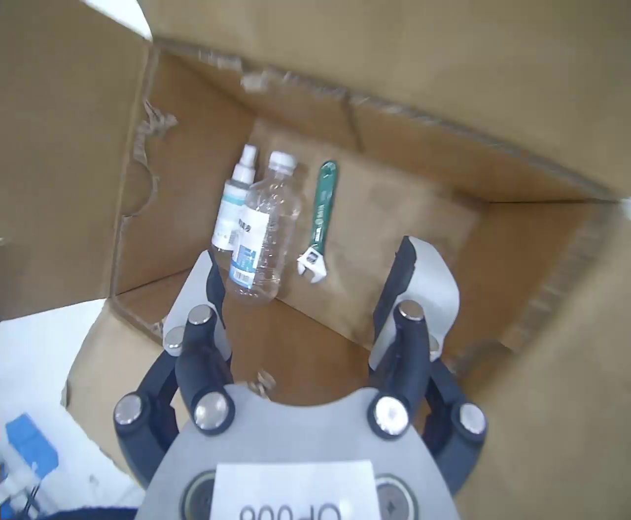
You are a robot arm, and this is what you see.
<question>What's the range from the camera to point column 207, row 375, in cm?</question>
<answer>I'd estimate 6.6 centimeters.</answer>
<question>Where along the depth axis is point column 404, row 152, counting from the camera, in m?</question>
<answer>0.182 meters from the camera.</answer>
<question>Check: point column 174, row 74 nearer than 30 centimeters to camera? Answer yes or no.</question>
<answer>yes</answer>
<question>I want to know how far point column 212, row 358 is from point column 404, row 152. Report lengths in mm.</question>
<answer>I get 191 millimeters.</answer>
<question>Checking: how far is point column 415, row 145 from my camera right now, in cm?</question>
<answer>I'd say 15.1 centimeters.</answer>
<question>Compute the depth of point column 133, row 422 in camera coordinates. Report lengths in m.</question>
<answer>0.067 meters from the camera.</answer>
